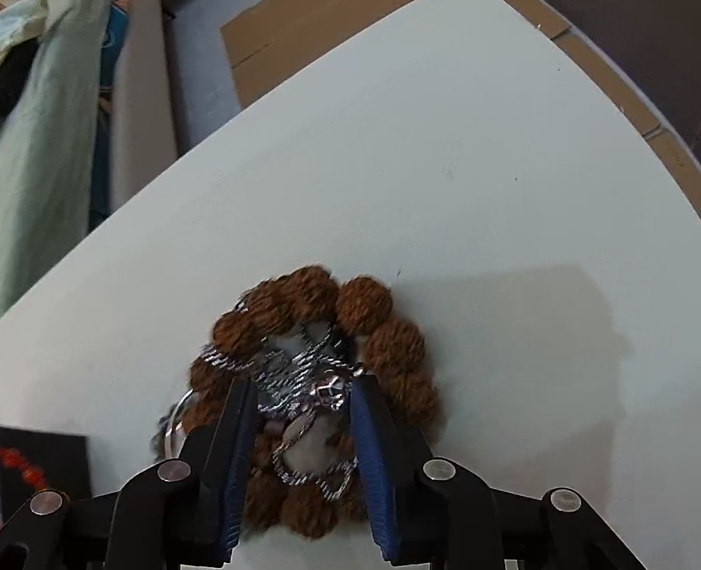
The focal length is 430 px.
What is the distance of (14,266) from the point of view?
0.334m

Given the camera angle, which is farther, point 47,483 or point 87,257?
point 87,257

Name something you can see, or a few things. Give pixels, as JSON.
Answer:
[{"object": "silver chain", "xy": [292, 373]}, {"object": "brown bead bracelet", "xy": [389, 353]}]

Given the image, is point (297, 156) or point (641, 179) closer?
point (641, 179)

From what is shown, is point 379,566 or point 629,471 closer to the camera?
point 629,471

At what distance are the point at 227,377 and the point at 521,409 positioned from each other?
99 mm

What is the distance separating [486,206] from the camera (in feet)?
0.460

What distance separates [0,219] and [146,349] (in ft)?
1.192

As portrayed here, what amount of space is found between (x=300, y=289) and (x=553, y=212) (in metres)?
0.088

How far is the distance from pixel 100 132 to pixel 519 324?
72.3cm

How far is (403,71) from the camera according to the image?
0.558 ft

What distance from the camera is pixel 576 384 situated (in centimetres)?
11.3

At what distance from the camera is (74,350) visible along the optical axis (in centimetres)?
21.8

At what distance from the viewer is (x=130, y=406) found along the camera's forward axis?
0.186m

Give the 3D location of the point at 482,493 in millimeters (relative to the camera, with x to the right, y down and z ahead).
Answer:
(25, 39, 71)

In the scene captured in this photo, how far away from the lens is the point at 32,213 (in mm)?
376

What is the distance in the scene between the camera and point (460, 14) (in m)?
0.165

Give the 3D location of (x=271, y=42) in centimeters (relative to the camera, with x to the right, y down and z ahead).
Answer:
(-18.1, -60.1, 92.6)
